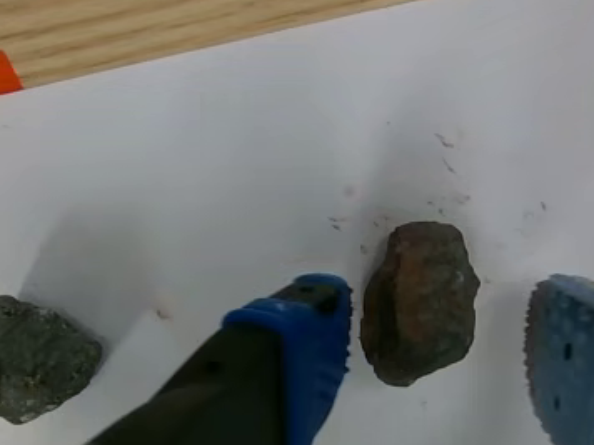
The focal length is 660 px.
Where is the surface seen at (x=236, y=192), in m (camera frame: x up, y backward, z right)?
(0.005, -0.119, -0.010)

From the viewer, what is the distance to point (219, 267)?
4.87 inches

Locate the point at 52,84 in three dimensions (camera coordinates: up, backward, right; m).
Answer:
(0.022, -0.114, -0.039)

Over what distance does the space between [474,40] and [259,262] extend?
0.176ft

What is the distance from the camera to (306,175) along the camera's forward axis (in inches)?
4.60

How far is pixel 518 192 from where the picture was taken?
0.379 feet

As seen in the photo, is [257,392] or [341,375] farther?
[341,375]

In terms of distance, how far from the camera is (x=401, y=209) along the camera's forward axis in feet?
0.387

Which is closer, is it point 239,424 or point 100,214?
point 239,424

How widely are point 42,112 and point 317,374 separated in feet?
0.214

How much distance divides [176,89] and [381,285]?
0.047 meters

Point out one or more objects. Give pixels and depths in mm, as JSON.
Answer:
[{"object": "grey stone", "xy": [20, 359], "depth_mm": 112}]

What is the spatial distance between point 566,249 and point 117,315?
8.6 centimetres

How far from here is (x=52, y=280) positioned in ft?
0.415

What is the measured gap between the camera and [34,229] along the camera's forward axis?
12.3 cm

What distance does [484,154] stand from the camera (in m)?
0.114

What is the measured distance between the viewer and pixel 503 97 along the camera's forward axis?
0.110m
